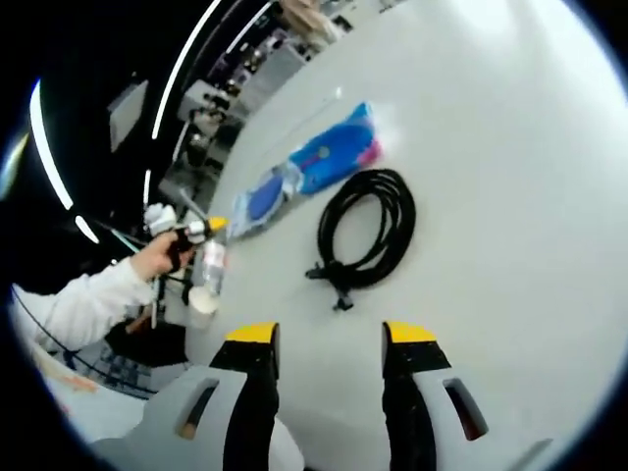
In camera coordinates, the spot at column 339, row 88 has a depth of 35.2 cm.
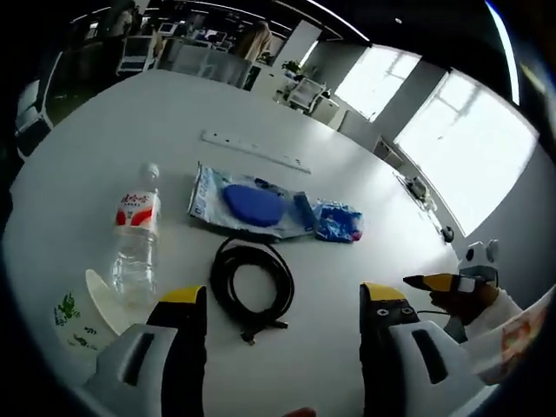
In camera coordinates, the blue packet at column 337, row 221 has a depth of 37.3 cm.
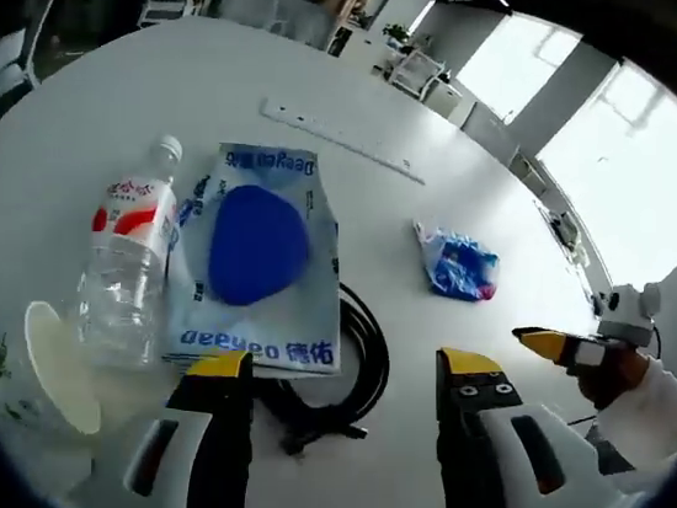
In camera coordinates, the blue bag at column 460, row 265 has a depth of 31.1 cm.
